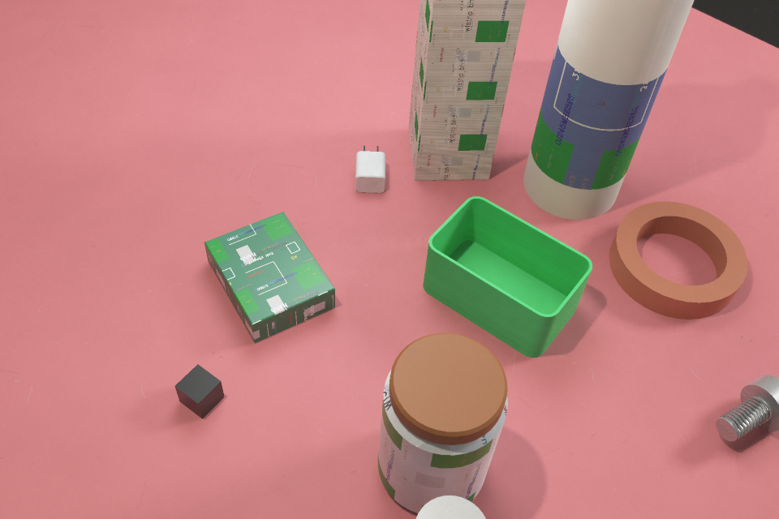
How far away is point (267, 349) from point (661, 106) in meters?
0.48

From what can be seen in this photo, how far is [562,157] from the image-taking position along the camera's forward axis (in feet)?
2.27

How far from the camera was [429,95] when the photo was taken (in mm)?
680

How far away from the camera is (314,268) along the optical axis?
65.6 centimetres

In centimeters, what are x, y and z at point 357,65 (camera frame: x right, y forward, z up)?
(-3.4, 86.1, 20.5)

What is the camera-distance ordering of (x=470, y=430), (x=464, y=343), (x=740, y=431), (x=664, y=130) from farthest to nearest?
(x=664, y=130) → (x=740, y=431) → (x=464, y=343) → (x=470, y=430)

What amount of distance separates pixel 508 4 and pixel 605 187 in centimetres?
18.9

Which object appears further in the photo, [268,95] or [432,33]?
[268,95]

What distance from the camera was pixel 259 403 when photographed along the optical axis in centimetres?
61.0

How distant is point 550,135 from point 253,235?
0.860 ft

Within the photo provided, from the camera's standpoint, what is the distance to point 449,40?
0.64 m

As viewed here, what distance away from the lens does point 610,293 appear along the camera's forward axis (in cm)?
68.9

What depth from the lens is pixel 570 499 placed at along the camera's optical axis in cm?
57.5

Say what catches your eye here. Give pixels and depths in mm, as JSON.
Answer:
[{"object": "bolt", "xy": [752, 409], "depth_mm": 595}]

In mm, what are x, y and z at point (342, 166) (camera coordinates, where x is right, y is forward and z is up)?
(-44, 767, 87)

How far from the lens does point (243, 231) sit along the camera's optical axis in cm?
67.7

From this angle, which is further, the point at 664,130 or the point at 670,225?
the point at 664,130

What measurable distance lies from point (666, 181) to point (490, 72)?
0.741 ft
